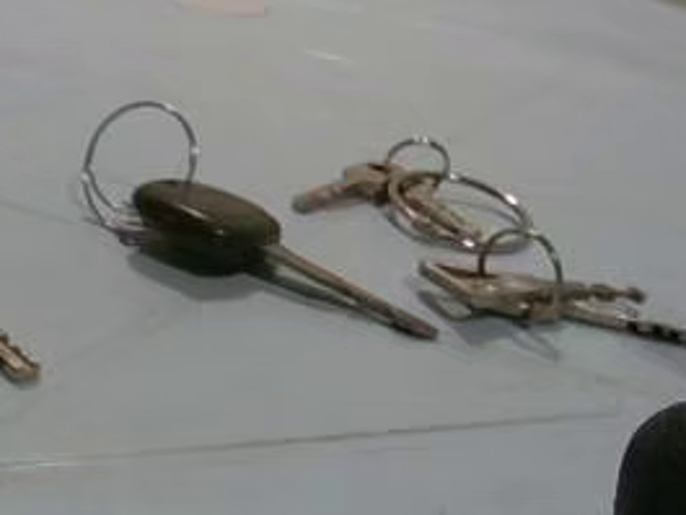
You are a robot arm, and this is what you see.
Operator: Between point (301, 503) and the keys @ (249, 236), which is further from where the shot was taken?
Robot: Of the keys @ (249, 236) and point (301, 503), the more remote from the camera is the keys @ (249, 236).
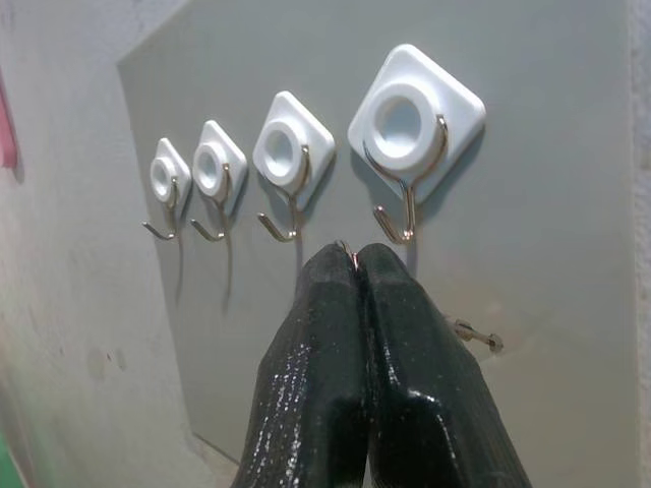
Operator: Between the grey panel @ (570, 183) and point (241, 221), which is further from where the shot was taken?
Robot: Of point (241, 221) and the grey panel @ (570, 183), the more remote from the camera is point (241, 221).
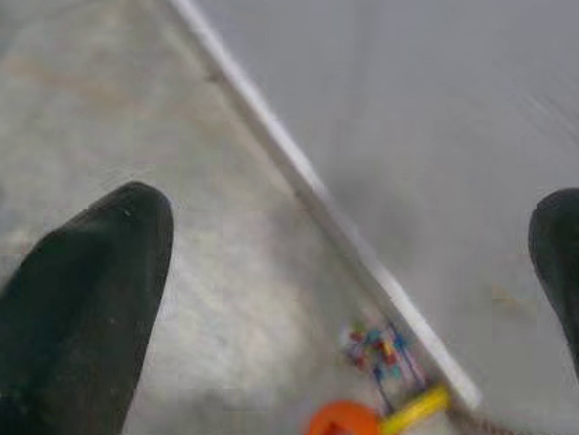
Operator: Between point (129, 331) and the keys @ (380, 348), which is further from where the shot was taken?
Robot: Of the keys @ (380, 348) and point (129, 331), the more remote from the camera is the keys @ (380, 348).
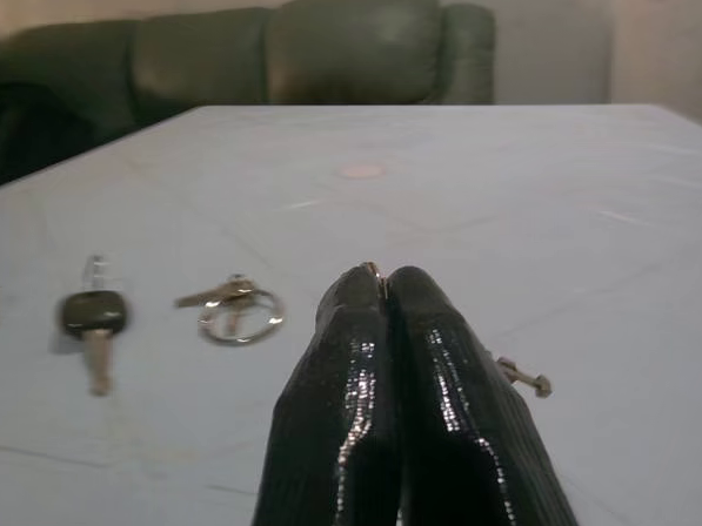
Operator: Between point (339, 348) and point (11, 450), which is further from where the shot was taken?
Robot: Of point (11, 450) and point (339, 348), the more remote from the camera is point (11, 450).
